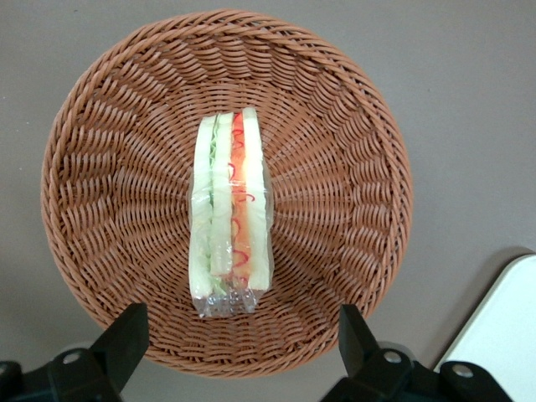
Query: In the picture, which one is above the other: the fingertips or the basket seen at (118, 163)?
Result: the basket seen at (118, 163)
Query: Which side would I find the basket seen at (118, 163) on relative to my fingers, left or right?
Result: left
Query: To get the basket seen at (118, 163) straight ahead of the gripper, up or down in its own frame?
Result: up
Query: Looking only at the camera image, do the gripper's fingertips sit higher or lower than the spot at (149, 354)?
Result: higher
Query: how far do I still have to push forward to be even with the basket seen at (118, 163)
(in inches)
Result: around 5.6 in
